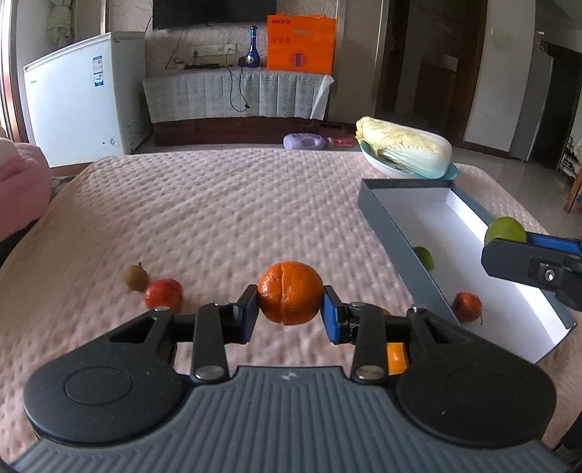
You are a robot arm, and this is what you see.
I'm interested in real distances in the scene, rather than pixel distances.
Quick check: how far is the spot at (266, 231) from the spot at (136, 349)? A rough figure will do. ~264 mm
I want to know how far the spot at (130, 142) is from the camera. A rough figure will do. Roughly 1527 mm.
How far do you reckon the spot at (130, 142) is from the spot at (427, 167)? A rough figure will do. Straight line: 1772 mm.
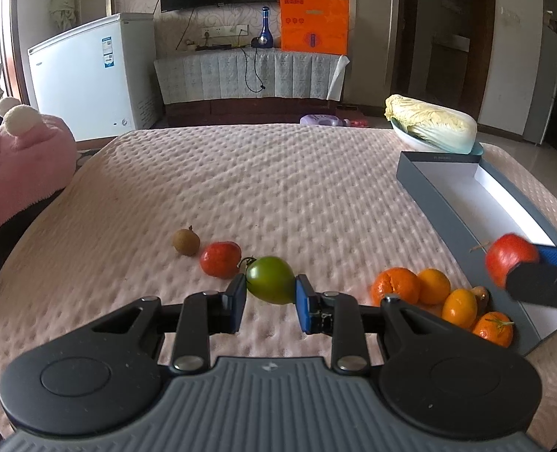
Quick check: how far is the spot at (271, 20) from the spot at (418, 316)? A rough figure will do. ~2078 mm
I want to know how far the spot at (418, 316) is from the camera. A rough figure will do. Roughly 79 mm.
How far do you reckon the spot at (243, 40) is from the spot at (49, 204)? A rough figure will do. Straight line: 1937 mm.
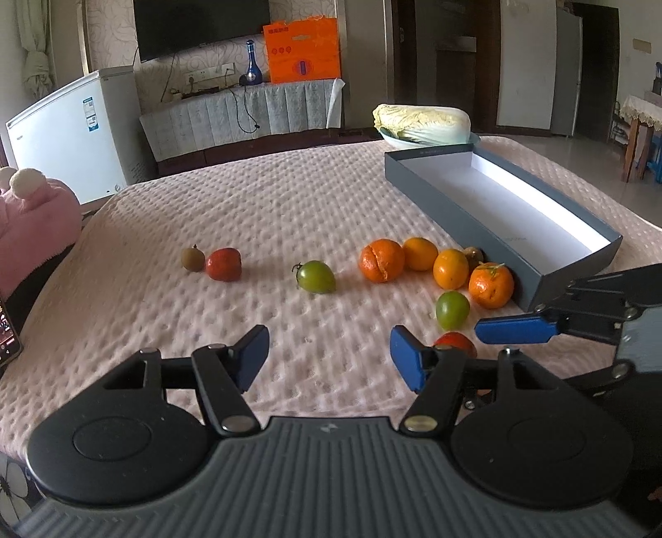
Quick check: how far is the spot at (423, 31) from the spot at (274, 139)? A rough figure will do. ~2469 mm
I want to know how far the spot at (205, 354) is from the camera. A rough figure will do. Roughly 93 mm.
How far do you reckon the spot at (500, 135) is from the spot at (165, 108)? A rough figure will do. Straight line: 2667 mm.
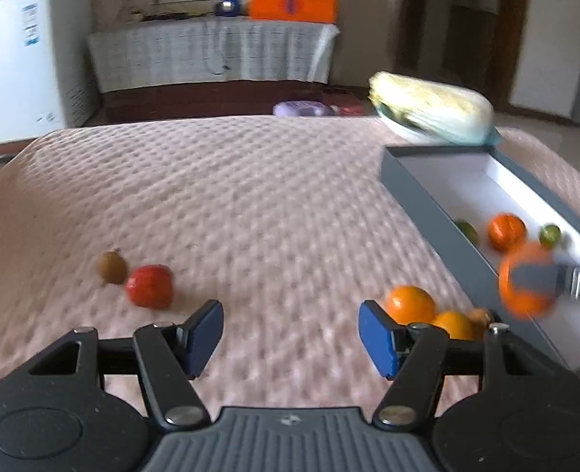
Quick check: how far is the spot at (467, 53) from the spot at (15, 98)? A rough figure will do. ~3401 mm
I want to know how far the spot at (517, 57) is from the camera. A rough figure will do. Roughly 1977 mm.
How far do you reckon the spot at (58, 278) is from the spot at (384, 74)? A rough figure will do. Straight line: 527 mm.
